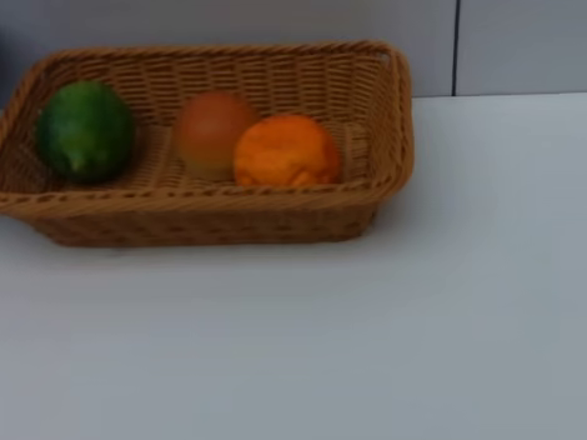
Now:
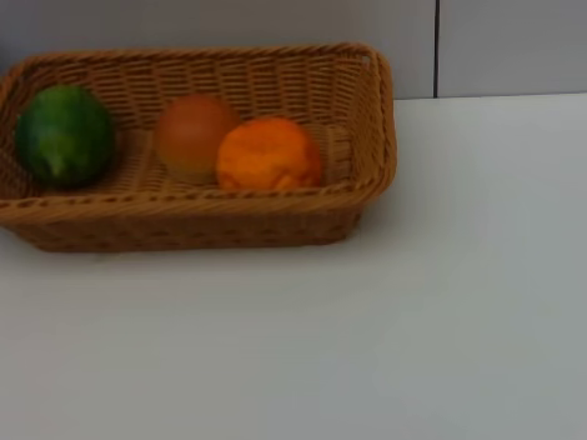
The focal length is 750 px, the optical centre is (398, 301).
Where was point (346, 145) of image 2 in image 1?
[364, 143]
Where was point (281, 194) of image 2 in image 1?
[298, 191]
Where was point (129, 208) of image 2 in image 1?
[147, 203]
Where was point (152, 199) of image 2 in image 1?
[170, 195]
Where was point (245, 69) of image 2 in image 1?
[264, 66]
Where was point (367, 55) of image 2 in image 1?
[387, 53]
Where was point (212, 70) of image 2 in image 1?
[232, 67]
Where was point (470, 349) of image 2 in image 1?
[485, 348]
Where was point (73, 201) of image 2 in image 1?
[91, 197]
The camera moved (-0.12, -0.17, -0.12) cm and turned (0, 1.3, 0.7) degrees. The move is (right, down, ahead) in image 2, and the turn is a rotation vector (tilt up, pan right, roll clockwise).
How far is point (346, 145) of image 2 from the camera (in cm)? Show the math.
Match in image 1: (364, 143)
Lens distortion: small
Without the rotation = (364, 143) rotated by (0, -1.3, -0.7) degrees = (345, 143)
Disparity in y = 143 - 145 = -2 px, too small to triangulate
Depth by eye ~ 61.5 cm
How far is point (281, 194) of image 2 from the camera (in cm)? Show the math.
Match in image 1: (298, 191)
Lens distortion: small
Without the rotation = (298, 191) rotated by (0, -1.3, -0.7) degrees = (279, 192)
Disparity in x = 279 - 281 = -2 px, too small to triangulate
Depth by eye ~ 48.0 cm
